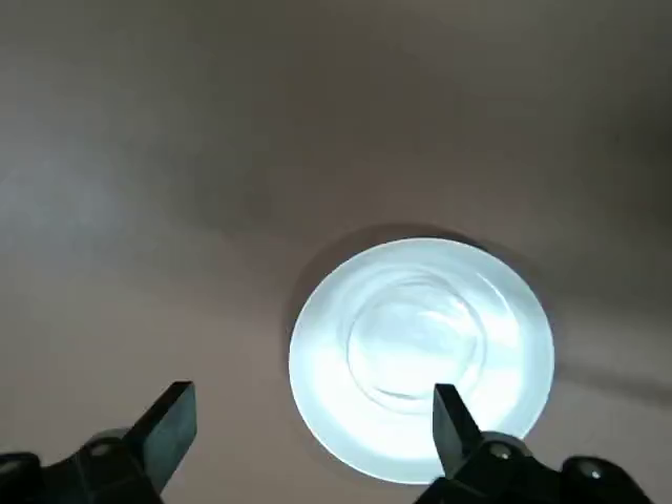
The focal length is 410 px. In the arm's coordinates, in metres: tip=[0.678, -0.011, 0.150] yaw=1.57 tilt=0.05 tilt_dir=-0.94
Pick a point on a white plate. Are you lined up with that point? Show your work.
White plate: at (416, 314)
Spot straight below the gripper: (337, 298)
Error right in the picture ≈ 0.057 m
Error up in the picture ≈ -0.014 m
Picture right, in the arm's axes = (cos(yaw), sin(yaw)) = (cos(1.57), sin(1.57)) = (0.001, 1.000)
Picture up, in the arm's axes = (-sin(yaw), cos(yaw)) = (-1.000, 0.001)
Move = error right * picture right + error up * picture up = 0.057 * (0.001, 1.000) + (-0.014) * (-1.000, 0.001) = (0.014, 0.057) m
New position = tip + move = (0.678, -0.011) + (0.014, 0.057) = (0.692, 0.046) m
Distance to move = sqrt(0.014^2 + 0.057^2) = 0.059 m
Lined up (within 0.02 m)? 0.059 >= 0.02, so no
